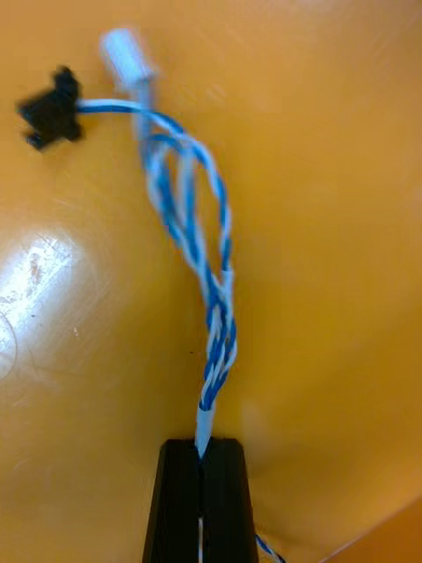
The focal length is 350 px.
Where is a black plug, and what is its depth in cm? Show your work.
Location: (50, 112)
Opposite edges: (22, 117), (77, 101)
Apparent span = sqrt((77 - 22)^2 + (117 - 101)^2) = 57 px
Real span ≈ 1.1 cm
Distance = focal length * real span / apparent span = 350 * 1.1 / 57 = 6.8 cm
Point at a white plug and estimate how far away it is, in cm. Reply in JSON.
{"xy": [122, 48], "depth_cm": 6.4}
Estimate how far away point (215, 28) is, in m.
0.063
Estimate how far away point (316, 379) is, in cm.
9.0
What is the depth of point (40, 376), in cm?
9.1
